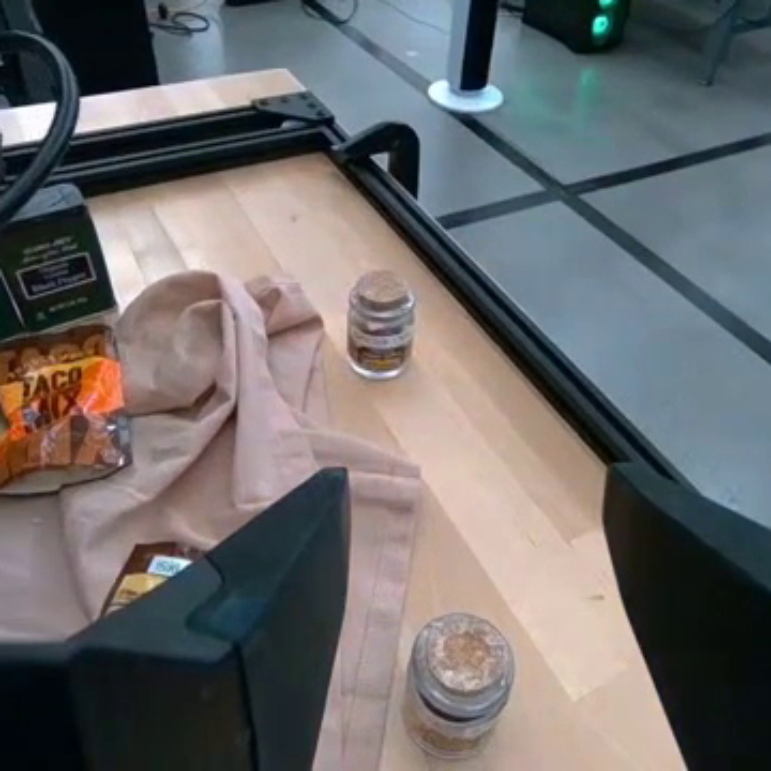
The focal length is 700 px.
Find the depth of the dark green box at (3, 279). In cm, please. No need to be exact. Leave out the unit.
42

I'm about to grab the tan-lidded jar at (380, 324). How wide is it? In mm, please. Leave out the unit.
40

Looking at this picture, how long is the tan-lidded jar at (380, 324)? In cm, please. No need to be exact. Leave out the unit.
7

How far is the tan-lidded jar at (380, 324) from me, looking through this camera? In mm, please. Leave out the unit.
417

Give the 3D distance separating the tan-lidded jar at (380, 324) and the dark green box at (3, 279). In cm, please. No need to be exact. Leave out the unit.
23

